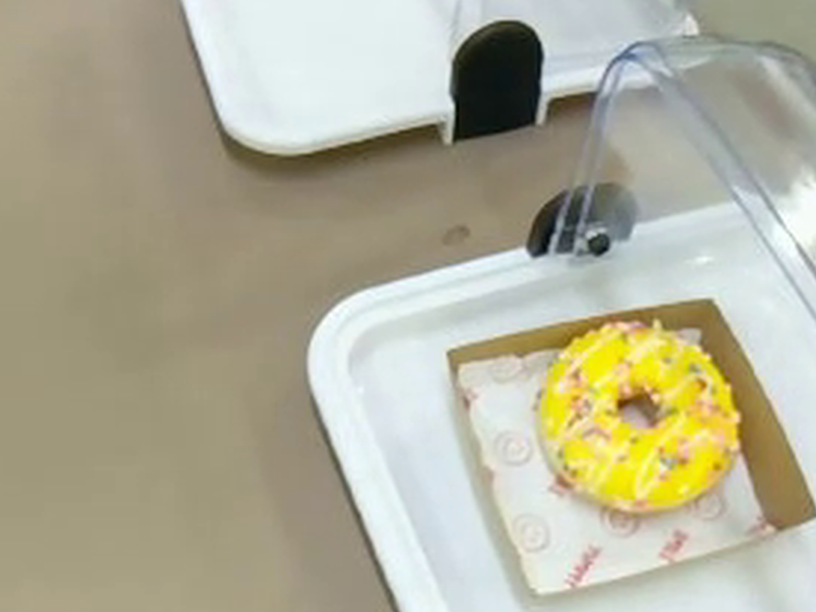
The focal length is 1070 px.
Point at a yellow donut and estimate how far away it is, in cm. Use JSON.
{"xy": [640, 471], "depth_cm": 48.1}
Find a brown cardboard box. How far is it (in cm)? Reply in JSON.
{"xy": [784, 501], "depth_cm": 49.2}
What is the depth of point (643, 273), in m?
0.557
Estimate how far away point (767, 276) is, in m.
0.584
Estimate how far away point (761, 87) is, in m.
0.404
